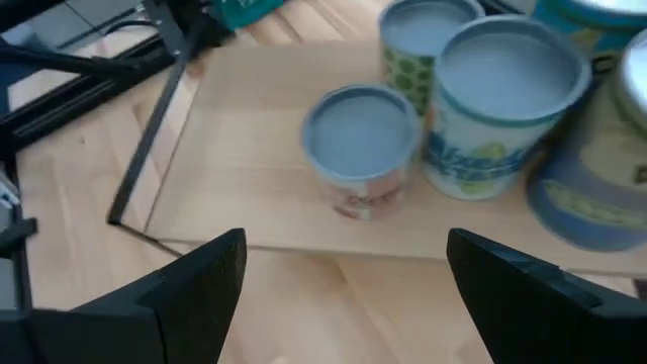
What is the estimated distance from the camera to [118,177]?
0.464 metres

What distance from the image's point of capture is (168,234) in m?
0.238

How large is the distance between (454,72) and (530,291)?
12.2cm

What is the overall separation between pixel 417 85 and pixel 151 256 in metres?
0.359

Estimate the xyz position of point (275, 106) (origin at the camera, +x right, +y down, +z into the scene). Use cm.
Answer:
(-3.8, -6.5, 27.6)

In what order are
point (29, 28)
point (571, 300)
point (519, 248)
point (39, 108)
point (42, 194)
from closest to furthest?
point (571, 300)
point (519, 248)
point (42, 194)
point (39, 108)
point (29, 28)

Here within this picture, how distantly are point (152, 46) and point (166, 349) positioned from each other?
2.077 feet

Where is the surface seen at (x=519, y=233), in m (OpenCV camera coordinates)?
(0.120, 0.030, 0.197)

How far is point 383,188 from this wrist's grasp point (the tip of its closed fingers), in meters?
0.076

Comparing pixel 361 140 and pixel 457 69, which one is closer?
pixel 457 69

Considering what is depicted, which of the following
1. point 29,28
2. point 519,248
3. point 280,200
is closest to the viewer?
point 519,248

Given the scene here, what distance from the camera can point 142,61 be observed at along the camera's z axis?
540mm

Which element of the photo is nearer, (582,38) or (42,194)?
(582,38)

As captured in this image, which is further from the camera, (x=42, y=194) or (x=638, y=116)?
(x=42, y=194)

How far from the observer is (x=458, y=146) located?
0.549 ft

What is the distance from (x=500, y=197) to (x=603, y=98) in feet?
0.291

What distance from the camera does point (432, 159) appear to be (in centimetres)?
20.0

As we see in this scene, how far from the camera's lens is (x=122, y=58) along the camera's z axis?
1.820 ft

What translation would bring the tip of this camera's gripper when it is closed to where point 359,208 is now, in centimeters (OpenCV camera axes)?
(1.3, -0.3, 9.1)

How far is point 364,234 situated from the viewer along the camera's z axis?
21.2 cm

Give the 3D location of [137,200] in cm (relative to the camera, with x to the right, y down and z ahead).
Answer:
(-24.6, 2.3, 43.8)

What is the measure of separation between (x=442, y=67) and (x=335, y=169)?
7.4 centimetres

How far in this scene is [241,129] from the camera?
27.1 centimetres

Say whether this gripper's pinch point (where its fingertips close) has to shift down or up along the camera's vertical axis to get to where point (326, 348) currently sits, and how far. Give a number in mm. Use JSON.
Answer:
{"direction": "down", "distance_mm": 142}

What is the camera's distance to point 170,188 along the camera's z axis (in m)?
0.256

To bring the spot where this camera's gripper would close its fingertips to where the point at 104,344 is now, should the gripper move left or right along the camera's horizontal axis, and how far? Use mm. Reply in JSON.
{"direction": "left", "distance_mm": 41}
